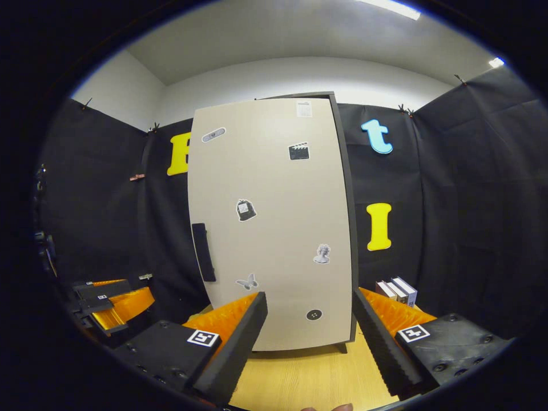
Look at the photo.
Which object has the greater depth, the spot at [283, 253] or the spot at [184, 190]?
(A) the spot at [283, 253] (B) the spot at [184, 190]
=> (B) the spot at [184, 190]
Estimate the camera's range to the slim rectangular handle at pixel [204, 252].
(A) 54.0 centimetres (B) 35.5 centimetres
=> (B) 35.5 centimetres
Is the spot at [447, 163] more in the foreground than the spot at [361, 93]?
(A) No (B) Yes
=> (B) Yes
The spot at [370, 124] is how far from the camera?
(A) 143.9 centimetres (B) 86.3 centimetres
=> (B) 86.3 centimetres
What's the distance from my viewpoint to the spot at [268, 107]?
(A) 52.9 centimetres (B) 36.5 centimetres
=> (B) 36.5 centimetres
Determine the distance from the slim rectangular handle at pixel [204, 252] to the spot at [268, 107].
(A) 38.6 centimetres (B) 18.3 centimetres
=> (A) 38.6 centimetres
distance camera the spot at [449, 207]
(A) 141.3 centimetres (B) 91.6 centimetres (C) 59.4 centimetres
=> (C) 59.4 centimetres
